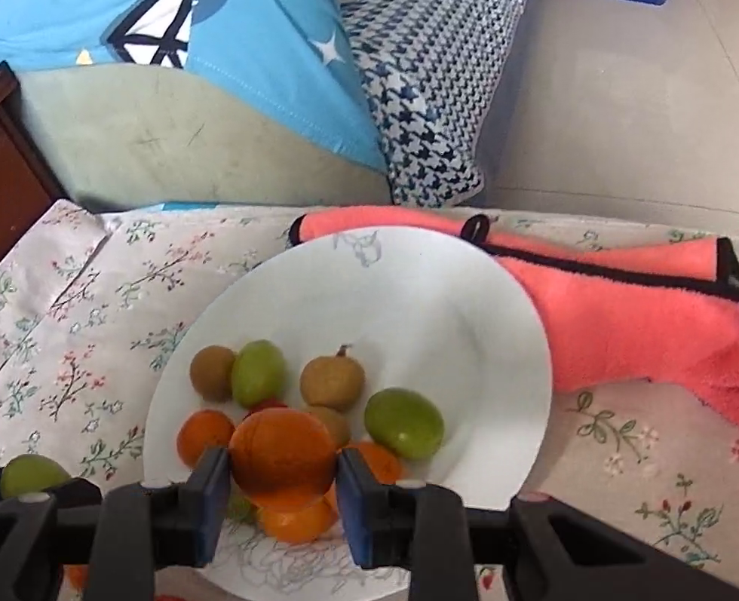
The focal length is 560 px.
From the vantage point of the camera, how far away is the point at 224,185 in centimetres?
44.1

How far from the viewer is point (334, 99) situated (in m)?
0.361

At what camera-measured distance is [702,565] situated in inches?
7.19

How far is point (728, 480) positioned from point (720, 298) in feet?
0.260

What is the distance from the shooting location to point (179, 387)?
0.296m

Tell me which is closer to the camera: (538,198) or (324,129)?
(324,129)

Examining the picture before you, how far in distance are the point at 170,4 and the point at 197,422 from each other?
269 millimetres

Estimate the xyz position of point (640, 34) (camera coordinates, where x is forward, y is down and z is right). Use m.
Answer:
(1.220, -0.684, 0.728)

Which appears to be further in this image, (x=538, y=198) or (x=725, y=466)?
(x=538, y=198)

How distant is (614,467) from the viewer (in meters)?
0.223

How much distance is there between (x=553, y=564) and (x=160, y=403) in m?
0.265

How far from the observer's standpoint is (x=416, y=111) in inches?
18.07

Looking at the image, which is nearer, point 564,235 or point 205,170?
point 564,235

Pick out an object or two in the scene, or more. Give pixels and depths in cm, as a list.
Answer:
- pink towel (703, 341): 21.3 cm
- blue cushion (175, 17): 32.6 cm
- orange (282, 451): 13.2 cm

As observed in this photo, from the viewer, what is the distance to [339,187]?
41.2 cm

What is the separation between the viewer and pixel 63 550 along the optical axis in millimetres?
76

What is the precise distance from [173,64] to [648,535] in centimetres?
39.6

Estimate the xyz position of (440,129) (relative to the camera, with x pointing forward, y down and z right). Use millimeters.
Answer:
(481, -151, 66)
